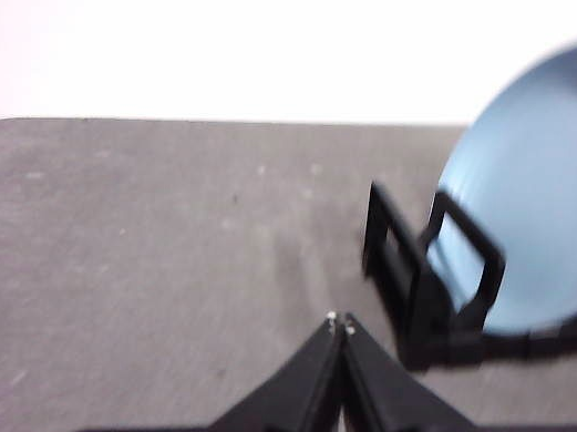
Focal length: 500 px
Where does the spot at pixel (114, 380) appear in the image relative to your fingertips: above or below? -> Below.
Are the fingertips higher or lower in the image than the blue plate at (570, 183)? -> Lower.
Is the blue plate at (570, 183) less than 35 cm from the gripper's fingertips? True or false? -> True.
